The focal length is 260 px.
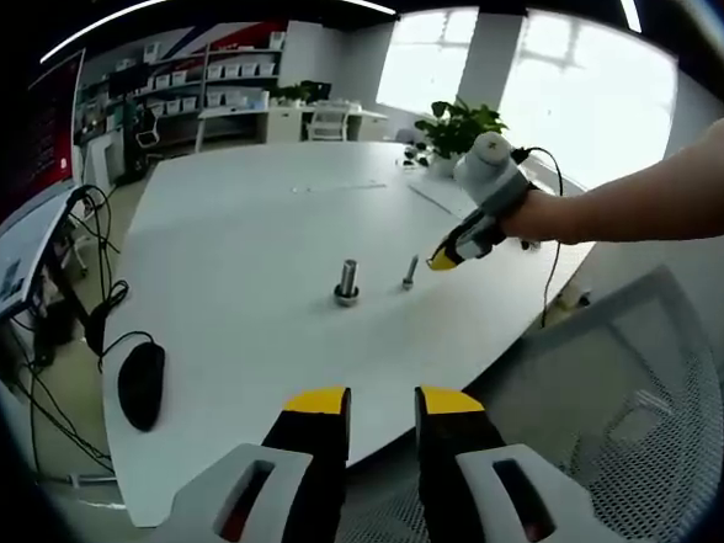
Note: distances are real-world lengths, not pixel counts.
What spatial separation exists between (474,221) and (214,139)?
544.1cm

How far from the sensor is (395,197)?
718 mm

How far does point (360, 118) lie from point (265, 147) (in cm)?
259.1

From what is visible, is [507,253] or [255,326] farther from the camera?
[507,253]

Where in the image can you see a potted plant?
(454, 126)

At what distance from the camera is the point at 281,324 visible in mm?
333

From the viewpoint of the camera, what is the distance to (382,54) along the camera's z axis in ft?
11.85

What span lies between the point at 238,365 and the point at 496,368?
36.0cm

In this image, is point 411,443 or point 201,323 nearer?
point 411,443

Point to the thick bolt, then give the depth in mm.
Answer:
(346, 280), 356 mm

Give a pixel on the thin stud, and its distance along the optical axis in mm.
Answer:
(409, 276), 411 mm

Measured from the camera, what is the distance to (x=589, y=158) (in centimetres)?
168.6

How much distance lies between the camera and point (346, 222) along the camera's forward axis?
56.6 cm

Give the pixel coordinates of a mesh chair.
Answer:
(634, 404)

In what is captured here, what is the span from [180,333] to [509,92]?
11.035ft

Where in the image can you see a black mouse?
[142,381]

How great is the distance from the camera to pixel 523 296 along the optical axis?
0.46 metres

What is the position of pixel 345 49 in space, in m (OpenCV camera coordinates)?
(-0.468, -4.862, 4.204)

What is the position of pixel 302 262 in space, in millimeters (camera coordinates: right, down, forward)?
(-102, -15, 437)

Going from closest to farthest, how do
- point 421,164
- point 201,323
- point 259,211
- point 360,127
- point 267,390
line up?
point 267,390, point 201,323, point 259,211, point 421,164, point 360,127

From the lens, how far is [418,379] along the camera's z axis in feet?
0.98

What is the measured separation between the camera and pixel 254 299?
14.05 inches
